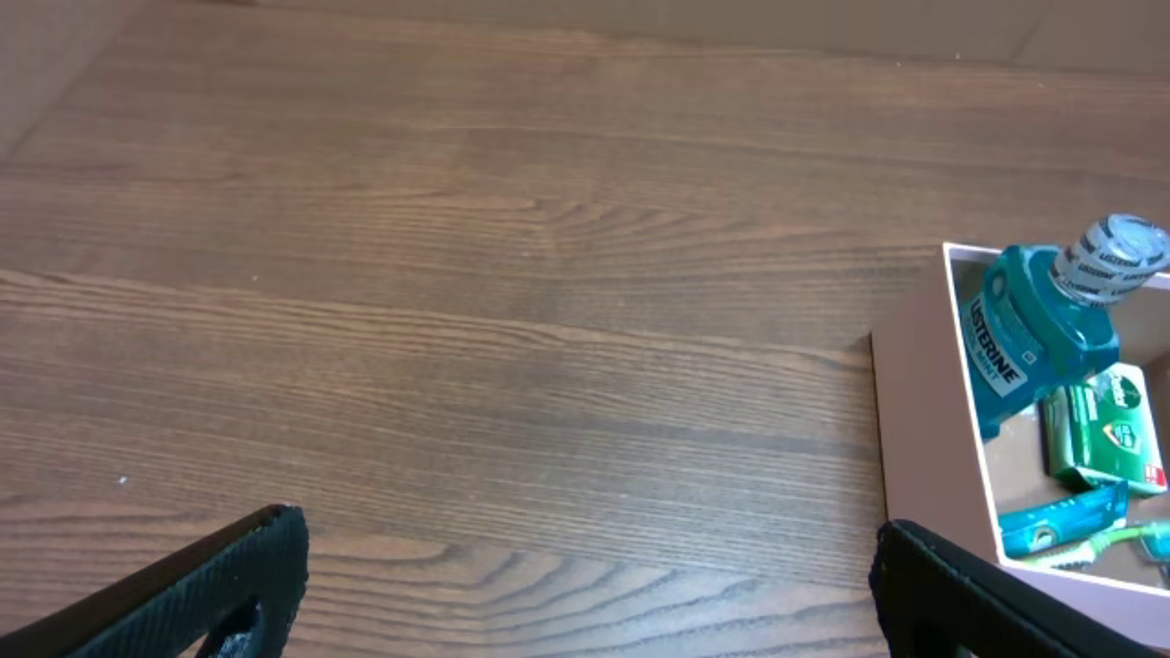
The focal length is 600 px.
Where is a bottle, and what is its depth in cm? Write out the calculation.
Pixel: (1042, 340)
Endpoints: (1019, 246), (1097, 372)
Size in the image = sqrt((1097 - 1019)^2 + (372 - 246)^2) = 148 px
True size ≈ 7.2 cm
Distance = focal length * true size / size in the image = 600 * 7.2 / 148 = 29.2 cm
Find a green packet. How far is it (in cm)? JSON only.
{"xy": [1099, 419], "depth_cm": 37.1}
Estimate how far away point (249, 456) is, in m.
0.38
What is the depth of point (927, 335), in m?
0.34
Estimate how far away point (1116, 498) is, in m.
0.35
